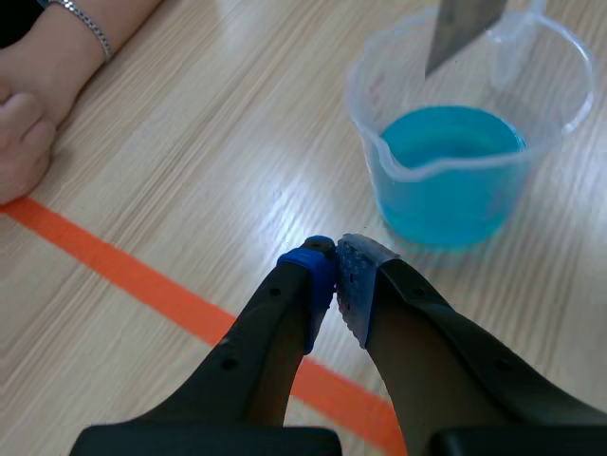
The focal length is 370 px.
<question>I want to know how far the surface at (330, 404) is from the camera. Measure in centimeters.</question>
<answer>Around 17.8 centimeters.</answer>
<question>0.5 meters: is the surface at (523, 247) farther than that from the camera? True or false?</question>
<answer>False</answer>
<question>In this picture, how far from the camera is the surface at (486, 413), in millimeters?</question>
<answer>About 60 millimeters from the camera.</answer>
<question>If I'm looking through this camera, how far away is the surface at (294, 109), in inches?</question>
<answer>11.1 inches or so.</answer>
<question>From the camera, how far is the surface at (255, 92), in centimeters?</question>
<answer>30.2 centimeters, roughly.</answer>
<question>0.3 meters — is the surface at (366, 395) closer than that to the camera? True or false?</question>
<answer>True</answer>
